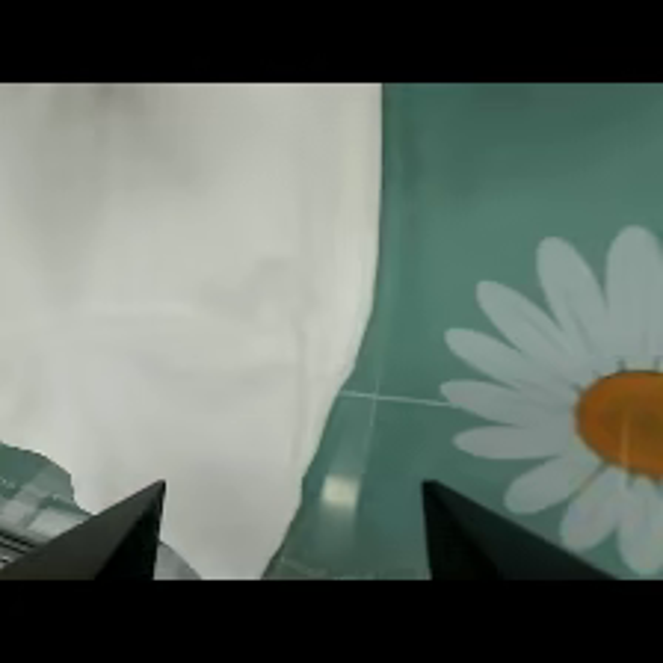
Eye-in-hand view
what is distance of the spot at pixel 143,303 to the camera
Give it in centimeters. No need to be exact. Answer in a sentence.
The depth of the spot at pixel 143,303 is 28cm.
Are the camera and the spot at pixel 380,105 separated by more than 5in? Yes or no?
yes
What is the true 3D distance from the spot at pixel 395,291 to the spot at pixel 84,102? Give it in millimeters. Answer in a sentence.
Between the spot at pixel 395,291 and the spot at pixel 84,102, the distance is 125mm.
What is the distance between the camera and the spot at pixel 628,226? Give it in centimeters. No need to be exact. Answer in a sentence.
The range from the camera to the spot at pixel 628,226 is 17cm.
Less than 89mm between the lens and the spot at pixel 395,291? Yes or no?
no
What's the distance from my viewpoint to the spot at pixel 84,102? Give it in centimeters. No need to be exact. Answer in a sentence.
From where the picture was taken, the spot at pixel 84,102 is about 23cm away.
